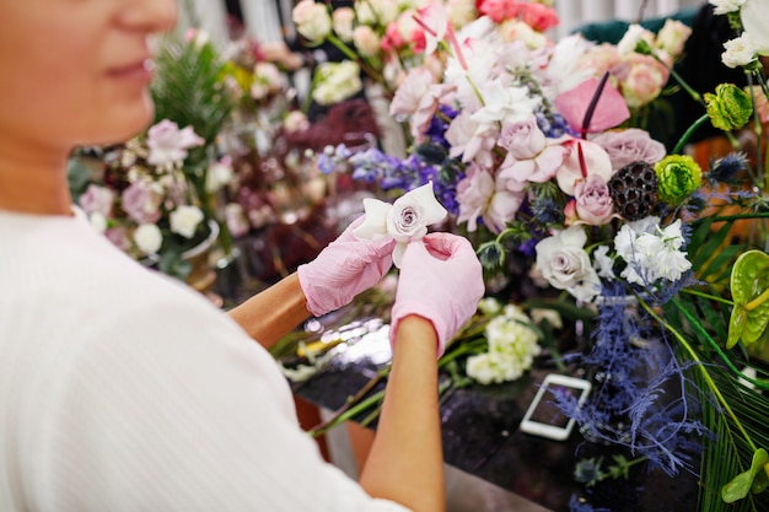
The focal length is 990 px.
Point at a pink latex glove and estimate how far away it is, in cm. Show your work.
Pixel: (439, 285)
Opposite edges: (437, 355), (452, 235)
Size in pixels = √((452 - 437)² + (355 - 235)²) = 121 px
Real size ≈ 11.3 cm
Depth = focal length · real size / size in pixels = 990 · 11.3 / 121 = 92.5 cm
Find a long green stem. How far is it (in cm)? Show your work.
Pixel: (702, 368)
Opposite edges: (641, 300), (757, 448)
Size in pixels = √((757 - 641)² + (448 - 300)²) = 188 px
Real size ≈ 19.3 cm
Depth = focal length · real size / size in pixels = 990 · 19.3 / 188 = 101.6 cm
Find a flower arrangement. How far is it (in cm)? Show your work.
Pixel: (166, 165)
Opposite edges: (141, 260), (200, 32)
Size in pixels = √((200 - 141)² + (260 - 32)²) = 236 px
Real size ≈ 47.8 cm
Depth = focal length · real size / size in pixels = 990 · 47.8 / 236 = 200.5 cm
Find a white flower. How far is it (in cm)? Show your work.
Pixel: (402, 217)
Opposite edges: (355, 235), (440, 204)
Size in pixels = √((440 - 355)² + (235 - 204)²) = 90 px
Real size ≈ 8.7 cm
Depth = focal length · real size / size in pixels = 990 · 8.7 / 90 = 95.7 cm
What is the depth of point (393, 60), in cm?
155.5
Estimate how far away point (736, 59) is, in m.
0.98
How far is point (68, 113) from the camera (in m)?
0.75
